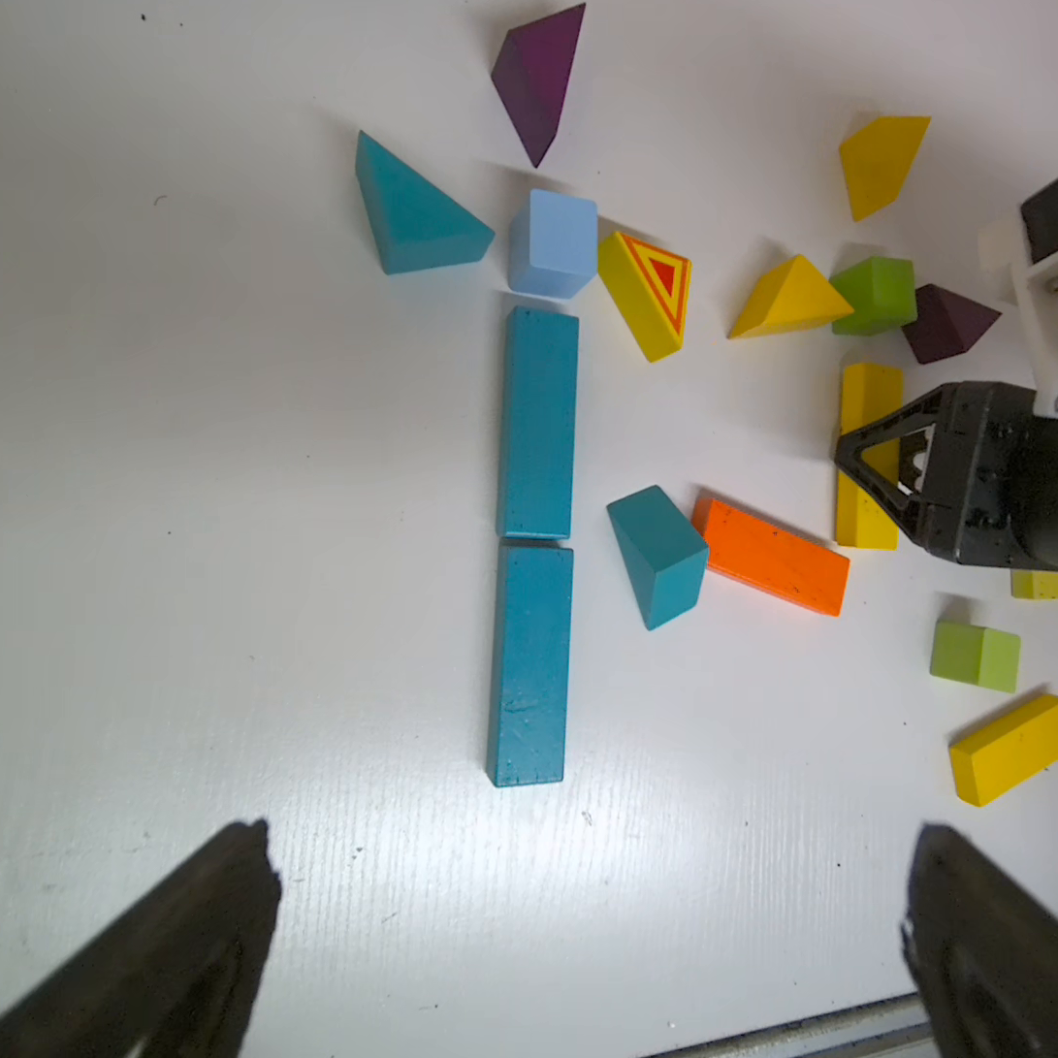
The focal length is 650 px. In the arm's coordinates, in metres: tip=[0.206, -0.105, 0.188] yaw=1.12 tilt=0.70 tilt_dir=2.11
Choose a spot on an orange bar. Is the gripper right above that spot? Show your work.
Orange bar: at (770, 559)
Spot straight below the gripper: (403, 672)
Offset right in the picture ≈ 0.169 m
Offset up in the picture ≈ 0.041 m
Picture right, in the arm's axes = (cos(yaw), sin(yaw)) = (cos(1.12), sin(1.12)) = (0.436, 0.900)
Picture up, in the arm's axes = (-sin(yaw), cos(yaw)) = (-0.900, 0.436)
Move = offset right × picture right + offset up × picture up = 0.169 × (0.436, 0.900) + 0.041 × (-0.900, 0.436) = (0.037, 0.170) m
New position = tip + move = (0.206, -0.105) + (0.037, 0.170) = (0.243, 0.065) m
Length of the move = √(0.037² + 0.170²) = 0.174 m
Lined up (within 0.02 m)? 0.174 ≥ 0.02, so no
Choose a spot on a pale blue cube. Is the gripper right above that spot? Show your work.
Pale blue cube: at (557, 223)
Spot straight below the gripper: (403, 672)
Offset right in the picture ≈ 0.050 m
Offset up in the picture ≈ 0.167 m
Picture right, in the arm's axes = (cos(yaw), sin(yaw)) = (cos(1.12), sin(1.12)) = (0.436, 0.900)
Picture up, in the arm's axes = (-sin(yaw), cos(yaw)) = (-0.900, 0.436)
Move = offset right × picture right + offset up × picture up = 0.050 × (0.436, 0.900) + 0.167 × (-0.900, 0.436) = (-0.129, 0.118) m
New position = tip + move = (0.206, -0.105) + (-0.129, 0.118) = (0.077, 0.013) m
Length of the move = √((-0.129)² + 0.118²) = 0.175 m
Lined up (within 0.02 m)? 0.175 ≥ 0.02, so no
